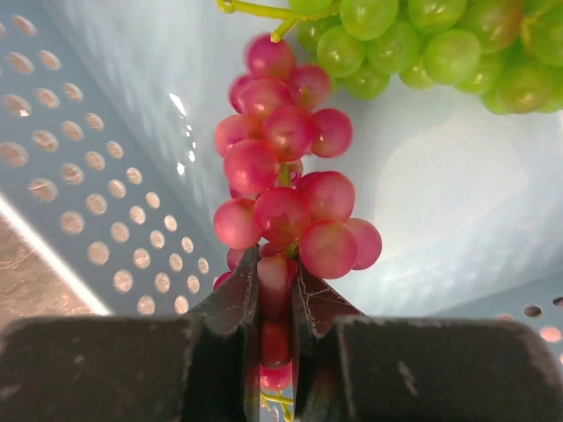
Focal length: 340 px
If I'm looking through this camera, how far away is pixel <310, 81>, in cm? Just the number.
12.9
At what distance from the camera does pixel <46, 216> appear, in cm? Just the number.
11.9
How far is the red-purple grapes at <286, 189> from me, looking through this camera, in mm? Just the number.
117
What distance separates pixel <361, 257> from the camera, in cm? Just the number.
12.3
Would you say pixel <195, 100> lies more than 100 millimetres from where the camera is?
yes
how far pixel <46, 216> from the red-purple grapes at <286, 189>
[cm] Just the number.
8.5
